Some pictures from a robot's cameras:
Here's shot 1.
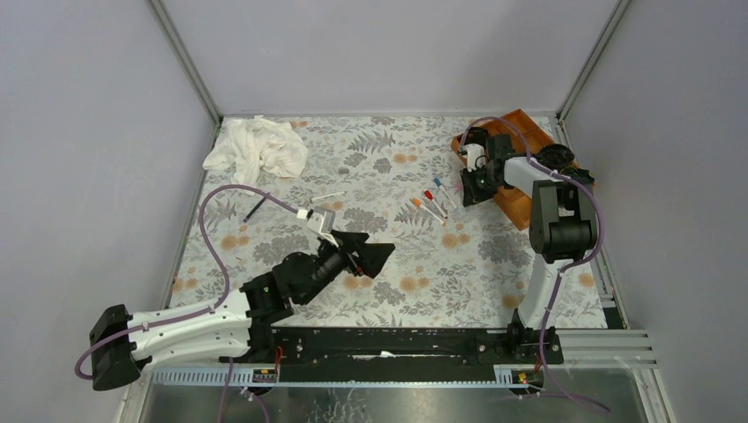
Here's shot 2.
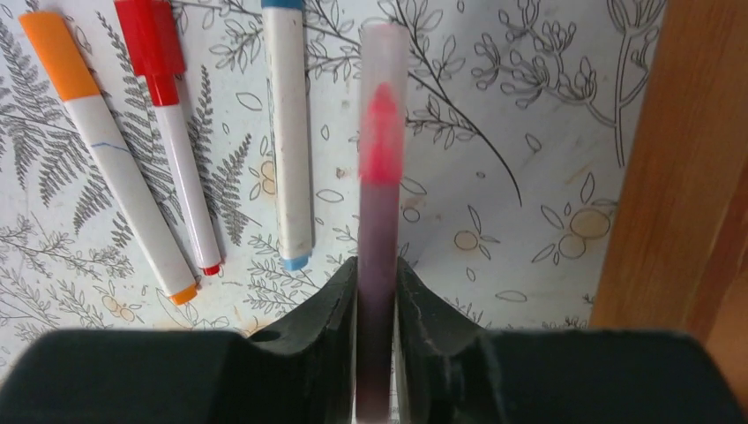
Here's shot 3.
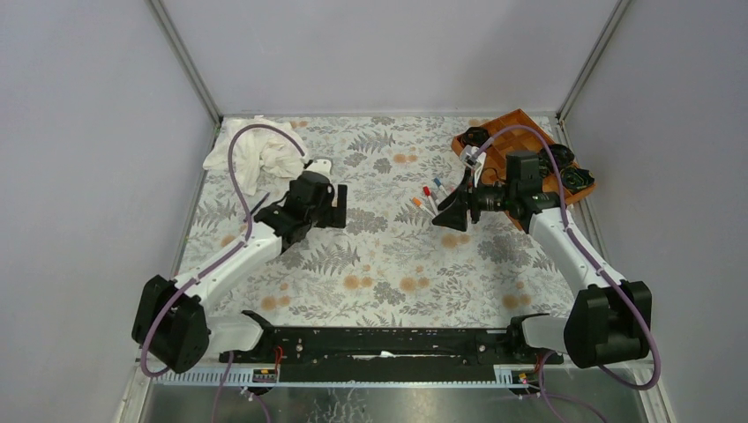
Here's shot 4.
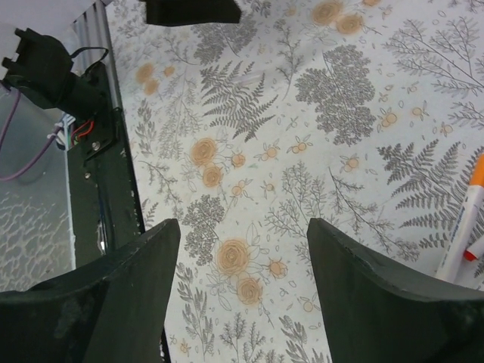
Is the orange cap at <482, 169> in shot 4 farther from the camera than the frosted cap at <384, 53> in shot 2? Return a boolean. True
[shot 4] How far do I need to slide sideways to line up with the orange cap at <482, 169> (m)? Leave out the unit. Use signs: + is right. 0.203
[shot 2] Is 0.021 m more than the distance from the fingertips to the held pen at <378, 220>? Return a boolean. False
